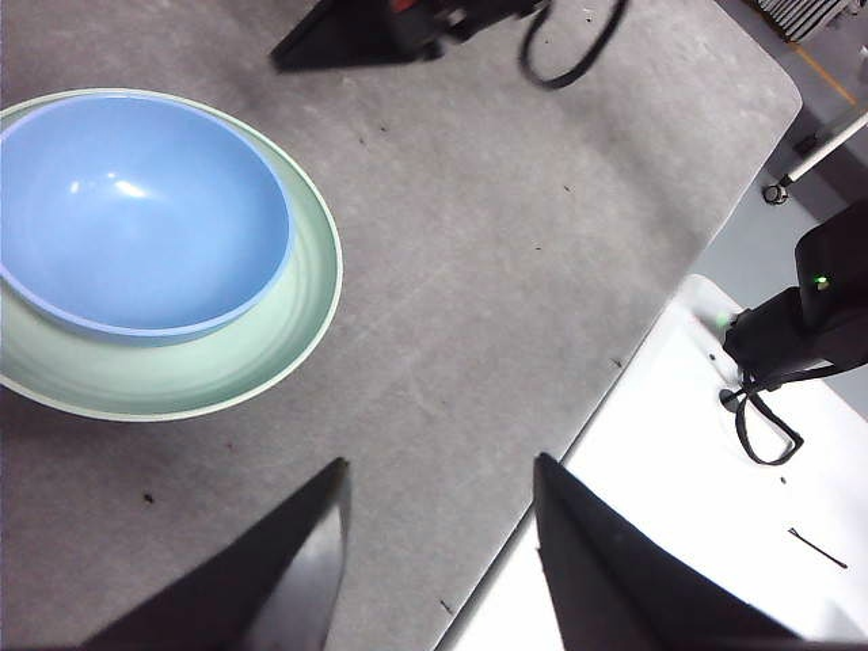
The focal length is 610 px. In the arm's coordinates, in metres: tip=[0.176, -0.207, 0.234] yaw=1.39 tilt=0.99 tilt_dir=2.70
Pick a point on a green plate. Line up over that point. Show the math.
Green plate: at (76, 373)
Going straight down, the gripper lands at: (281, 623)
Gap right in the picture ≈ -0.110 m
Gap up in the picture ≈ 0.093 m
Picture right, in the arm's axes = (cos(yaw), sin(yaw)) = (cos(1.39), sin(1.39)) = (0.180, 0.984)
Picture up, in the arm's axes = (-sin(yaw), cos(yaw)) = (-0.984, 0.180)
Move = gap right × picture right + gap up × picture up = -0.110 × (0.180, 0.984) + 0.093 × (-0.984, 0.180) = (-0.111, -0.091) m
Target = tip + move = (0.176, -0.207) + (-0.111, -0.091) = (0.065, -0.298) m
Distance to move = √((-0.111)² + (-0.091)²) = 0.144 m
Lined up before moving (within 0.02 m)? 0.144 ≥ 0.02, so no
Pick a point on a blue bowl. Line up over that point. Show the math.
Blue bowl: at (145, 231)
Going straight down, the gripper lands at: (281, 623)
Gap right in the picture ≈ -0.106 m
Gap up in the picture ≈ 0.189 m
Picture right, in the arm's axes = (cos(yaw), sin(yaw)) = (cos(1.39), sin(1.39)) = (0.180, 0.984)
Picture up, in the arm's axes = (-sin(yaw), cos(yaw)) = (-0.984, 0.180)
Move = gap right × picture right + gap up × picture up = -0.106 × (0.180, 0.984) + 0.189 × (-0.984, 0.180) = (-0.205, -0.070) m
Target = tip + move = (0.176, -0.207) + (-0.205, -0.070) = (-0.029, -0.277) m
Distance to move = √((-0.205)² + (-0.070)²) = 0.217 m
Lined up before moving (within 0.02 m)? 0.217 ≥ 0.02, so no
